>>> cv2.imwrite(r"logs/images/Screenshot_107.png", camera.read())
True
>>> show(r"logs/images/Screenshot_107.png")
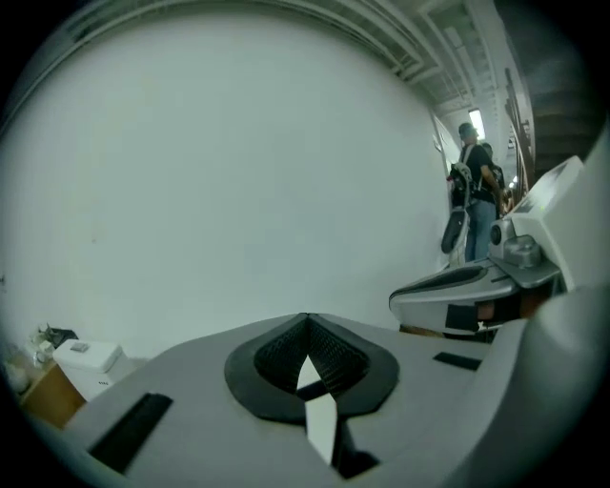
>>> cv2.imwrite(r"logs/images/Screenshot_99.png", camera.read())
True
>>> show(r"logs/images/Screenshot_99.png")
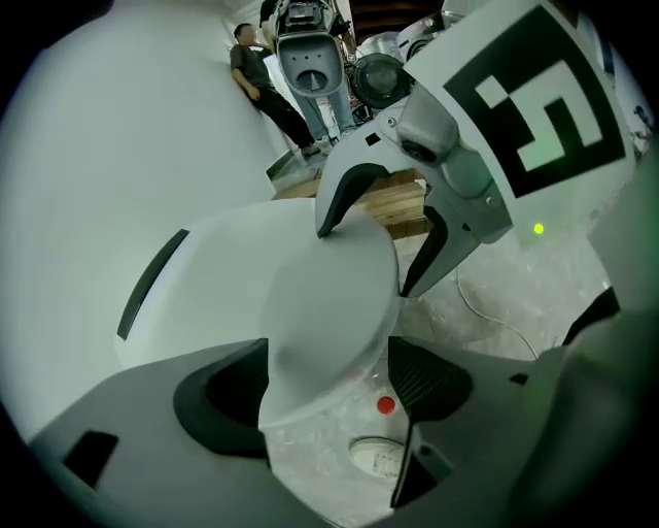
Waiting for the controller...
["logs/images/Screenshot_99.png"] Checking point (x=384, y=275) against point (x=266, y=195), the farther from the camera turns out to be point (x=266, y=195).
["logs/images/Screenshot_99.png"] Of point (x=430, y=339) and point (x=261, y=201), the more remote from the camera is point (x=261, y=201).
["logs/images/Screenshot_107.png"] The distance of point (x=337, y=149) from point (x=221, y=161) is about 48.0 centimetres.
